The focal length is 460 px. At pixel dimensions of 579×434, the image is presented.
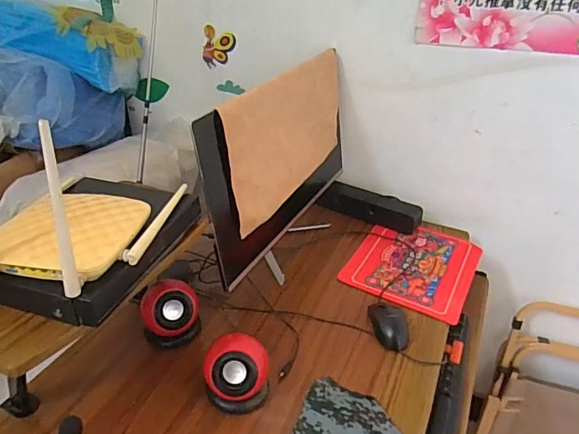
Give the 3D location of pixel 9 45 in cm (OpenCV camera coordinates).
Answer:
(-71.5, -43.7, 115.1)

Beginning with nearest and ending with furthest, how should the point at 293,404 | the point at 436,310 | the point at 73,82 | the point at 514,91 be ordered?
the point at 293,404 → the point at 436,310 → the point at 514,91 → the point at 73,82

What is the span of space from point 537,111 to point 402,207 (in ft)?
1.17

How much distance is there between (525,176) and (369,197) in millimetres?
367

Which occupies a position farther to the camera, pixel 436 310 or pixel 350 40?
pixel 350 40

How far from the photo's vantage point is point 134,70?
4.110 feet

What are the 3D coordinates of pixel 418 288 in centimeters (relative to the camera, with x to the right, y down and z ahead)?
(27.0, 14.9, 96.2)

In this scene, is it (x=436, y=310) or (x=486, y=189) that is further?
(x=486, y=189)

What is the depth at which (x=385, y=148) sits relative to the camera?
1.16m

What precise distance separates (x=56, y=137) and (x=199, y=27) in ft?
1.52

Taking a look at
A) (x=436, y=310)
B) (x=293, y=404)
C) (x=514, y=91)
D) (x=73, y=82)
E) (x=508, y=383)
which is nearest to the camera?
(x=293, y=404)

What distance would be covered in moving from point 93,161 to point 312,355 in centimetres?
75.2

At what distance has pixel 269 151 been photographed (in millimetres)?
889

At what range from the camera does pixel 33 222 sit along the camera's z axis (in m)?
0.57

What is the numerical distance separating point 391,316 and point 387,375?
0.362 ft

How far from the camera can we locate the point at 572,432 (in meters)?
1.31

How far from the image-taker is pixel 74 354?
795 millimetres

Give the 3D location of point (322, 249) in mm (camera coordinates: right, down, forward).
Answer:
(78, 77, 1083)

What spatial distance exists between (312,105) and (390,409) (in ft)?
2.11

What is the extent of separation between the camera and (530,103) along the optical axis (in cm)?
101.3

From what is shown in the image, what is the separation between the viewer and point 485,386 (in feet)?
4.31

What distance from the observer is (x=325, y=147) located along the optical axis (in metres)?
1.11

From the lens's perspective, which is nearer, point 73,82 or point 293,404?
point 293,404
